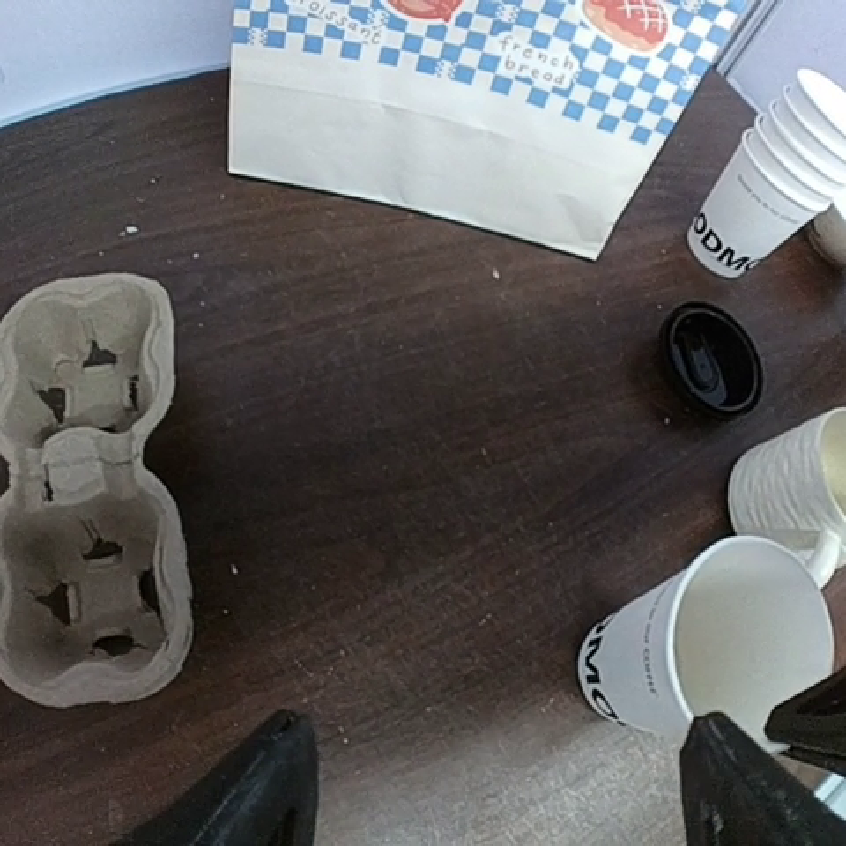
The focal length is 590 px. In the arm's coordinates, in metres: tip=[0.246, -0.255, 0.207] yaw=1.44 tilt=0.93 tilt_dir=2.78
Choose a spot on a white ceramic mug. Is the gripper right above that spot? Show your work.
White ceramic mug: pixel (822, 489)
Where the gripper would land: (382, 726)
Error right in the image ≈ 0.223 m
Error up in the image ≈ 0.117 m
Image right, in the arm's axes = (cos(yaw), sin(yaw)) = (cos(1.44), sin(1.44)) = (0.130, 0.991)
Image up, in the arm's axes = (-sin(yaw), cos(yaw)) = (-0.991, 0.130)
Move = error right · image right + error up · image up = 0.223 · (0.130, 0.991) + 0.117 · (-0.991, 0.130) = (-0.087, 0.236) m
Goal = tip + move = (0.246, -0.255) + (-0.087, 0.236) = (0.159, -0.019) m
Distance to move = √((-0.087)² + 0.236²) = 0.252 m
Lined up (within 0.02 m)? 0.252 ≥ 0.02, so no
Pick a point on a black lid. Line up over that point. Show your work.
Black lid: pixel (709, 356)
Where the gripper would land: (382, 726)
Error right in the image ≈ 0.215 m
Error up in the image ≈ 0.248 m
Image right, in the arm's axes = (cos(yaw), sin(yaw)) = (cos(1.44), sin(1.44)) = (0.130, 0.991)
Image up, in the arm's axes = (-sin(yaw), cos(yaw)) = (-0.991, 0.130)
Move = error right · image right + error up · image up = 0.215 · (0.130, 0.991) + 0.248 · (-0.991, 0.130) = (-0.218, 0.245) m
Goal = tip + move = (0.246, -0.255) + (-0.218, 0.245) = (0.028, -0.010) m
Distance to move = √((-0.218)² + 0.245²) = 0.328 m
Lined up before moving (within 0.02 m)? 0.328 ≥ 0.02, so no
